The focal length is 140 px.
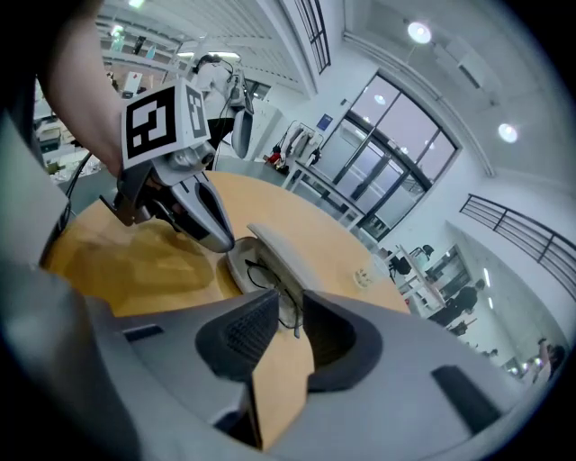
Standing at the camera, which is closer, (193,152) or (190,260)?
(193,152)

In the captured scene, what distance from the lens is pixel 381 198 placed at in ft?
12.326

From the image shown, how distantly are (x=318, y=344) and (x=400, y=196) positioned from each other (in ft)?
16.364

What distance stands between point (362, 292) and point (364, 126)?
4577 mm

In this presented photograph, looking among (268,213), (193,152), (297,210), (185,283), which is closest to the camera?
(193,152)

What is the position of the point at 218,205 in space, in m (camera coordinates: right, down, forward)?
(-0.097, -0.028, 0.171)

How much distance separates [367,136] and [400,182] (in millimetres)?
1709

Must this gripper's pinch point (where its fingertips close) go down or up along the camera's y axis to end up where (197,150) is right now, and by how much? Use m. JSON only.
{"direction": "up", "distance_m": 0.136}

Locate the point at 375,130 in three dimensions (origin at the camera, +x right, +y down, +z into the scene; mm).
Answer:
(2491, -2775, 3056)

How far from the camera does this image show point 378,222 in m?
4.053

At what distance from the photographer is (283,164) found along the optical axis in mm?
3975

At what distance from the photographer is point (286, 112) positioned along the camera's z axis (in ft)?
11.481

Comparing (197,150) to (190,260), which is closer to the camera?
(197,150)

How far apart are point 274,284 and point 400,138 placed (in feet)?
16.346

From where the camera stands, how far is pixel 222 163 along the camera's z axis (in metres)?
2.915

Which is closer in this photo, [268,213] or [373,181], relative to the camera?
[268,213]

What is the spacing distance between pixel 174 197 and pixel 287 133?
4.465m

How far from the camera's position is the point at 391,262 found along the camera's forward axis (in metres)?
2.469

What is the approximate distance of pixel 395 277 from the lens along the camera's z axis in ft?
8.379

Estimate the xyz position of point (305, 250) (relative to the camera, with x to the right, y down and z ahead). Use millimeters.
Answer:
(43, 67, 360)

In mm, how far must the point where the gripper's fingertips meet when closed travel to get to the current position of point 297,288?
99

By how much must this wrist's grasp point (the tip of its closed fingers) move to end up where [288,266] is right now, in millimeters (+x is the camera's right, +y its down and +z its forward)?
(5, 6, 84)

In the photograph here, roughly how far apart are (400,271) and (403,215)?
2.311m

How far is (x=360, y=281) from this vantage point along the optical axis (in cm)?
35.8

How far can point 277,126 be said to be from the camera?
3.750 metres

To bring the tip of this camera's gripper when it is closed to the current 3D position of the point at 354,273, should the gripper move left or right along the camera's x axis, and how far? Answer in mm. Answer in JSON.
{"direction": "right", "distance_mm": 218}

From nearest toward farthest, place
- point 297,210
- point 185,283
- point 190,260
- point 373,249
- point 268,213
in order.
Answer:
1. point 185,283
2. point 190,260
3. point 268,213
4. point 297,210
5. point 373,249
